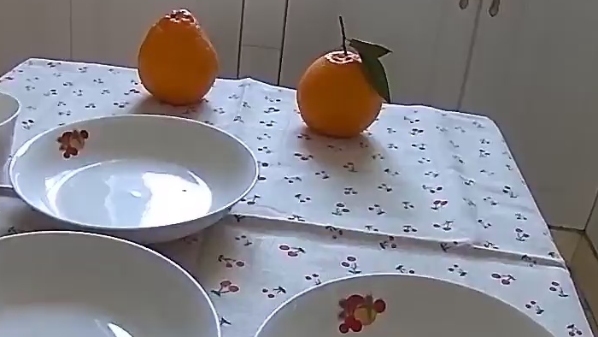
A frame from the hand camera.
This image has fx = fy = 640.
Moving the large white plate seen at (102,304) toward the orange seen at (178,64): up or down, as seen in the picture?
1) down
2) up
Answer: 2)
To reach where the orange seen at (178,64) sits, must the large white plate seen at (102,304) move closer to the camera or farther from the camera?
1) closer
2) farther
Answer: 2)
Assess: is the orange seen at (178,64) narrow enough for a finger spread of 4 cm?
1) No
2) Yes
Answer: 1)
